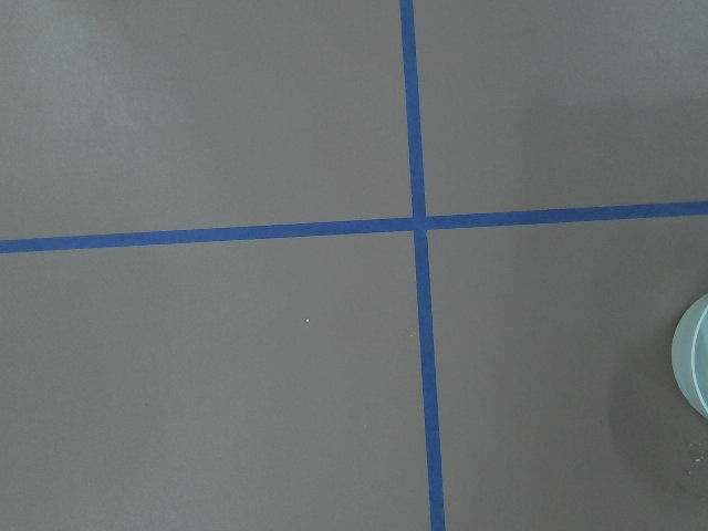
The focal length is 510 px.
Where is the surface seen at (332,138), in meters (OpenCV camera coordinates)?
(-0.017, -0.098, 0.391)

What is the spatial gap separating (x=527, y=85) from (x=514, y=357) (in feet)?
0.67

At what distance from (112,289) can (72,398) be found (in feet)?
0.29

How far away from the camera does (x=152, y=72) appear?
1.314 ft

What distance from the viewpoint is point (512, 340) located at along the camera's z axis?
37.5 cm

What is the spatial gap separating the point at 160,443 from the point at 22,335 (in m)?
0.14

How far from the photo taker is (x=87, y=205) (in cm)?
39.6

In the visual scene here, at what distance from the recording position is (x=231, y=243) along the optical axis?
1.275 feet

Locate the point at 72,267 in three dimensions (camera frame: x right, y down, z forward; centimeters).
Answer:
(-21.6, 0.0, 39.3)

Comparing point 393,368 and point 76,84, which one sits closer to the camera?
point 393,368

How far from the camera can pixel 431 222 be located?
383mm

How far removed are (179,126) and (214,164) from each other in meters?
0.04

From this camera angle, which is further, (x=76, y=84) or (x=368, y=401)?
(x=76, y=84)

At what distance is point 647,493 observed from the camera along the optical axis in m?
0.36

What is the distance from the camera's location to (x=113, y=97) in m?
0.40

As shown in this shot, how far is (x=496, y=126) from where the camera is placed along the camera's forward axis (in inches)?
15.20

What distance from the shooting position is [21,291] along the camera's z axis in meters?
0.39

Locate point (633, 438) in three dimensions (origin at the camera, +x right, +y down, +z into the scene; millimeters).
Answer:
(200, 123, 367)

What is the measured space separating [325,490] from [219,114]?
0.962 ft

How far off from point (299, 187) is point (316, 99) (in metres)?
0.07

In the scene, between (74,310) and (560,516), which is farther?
(74,310)
